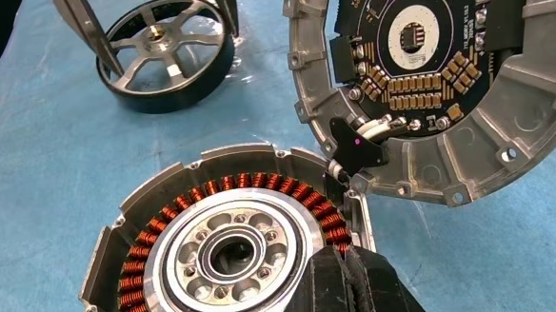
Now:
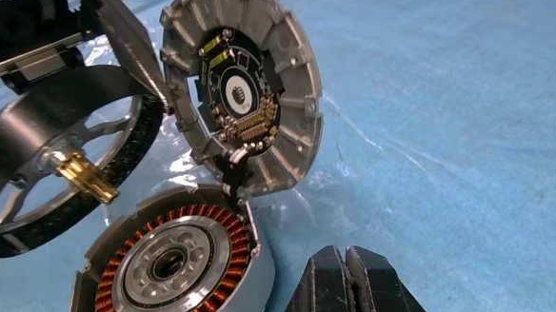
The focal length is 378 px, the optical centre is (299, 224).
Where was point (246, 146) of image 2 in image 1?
[389, 118]
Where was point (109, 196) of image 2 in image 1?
moved
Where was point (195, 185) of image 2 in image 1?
[287, 149]
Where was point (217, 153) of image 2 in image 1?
[339, 116]
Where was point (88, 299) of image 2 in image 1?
[111, 268]
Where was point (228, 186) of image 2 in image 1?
[337, 167]
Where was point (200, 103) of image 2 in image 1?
[336, 34]
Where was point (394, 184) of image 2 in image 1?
out of view
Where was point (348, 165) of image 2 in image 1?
hidden
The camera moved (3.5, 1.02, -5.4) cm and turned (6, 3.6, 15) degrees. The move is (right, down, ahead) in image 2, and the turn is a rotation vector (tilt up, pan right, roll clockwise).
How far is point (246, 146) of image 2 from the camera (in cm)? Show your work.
Match in image 1: (389, 118)
Lens distortion: small
Corrected for the turn = (389, 118) rotated by (-6, -3.6, -15) degrees = (338, 144)
Parallax in x = 338 - 246 = 92 px
Pixels from centre = 338 - 299 = 39 px
Depth = (focal length * move right - pixels from centre * move ahead) / parallax = (378 * 3.5 - 39 * (-5.4)) / 92 = (1323 - (-210.6)) / 92 = 1533.6 / 92 = 16.7 cm
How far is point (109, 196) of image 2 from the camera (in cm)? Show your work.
Match in image 1: it moved, so can't triangulate
Estimated depth ~ 13.6 cm
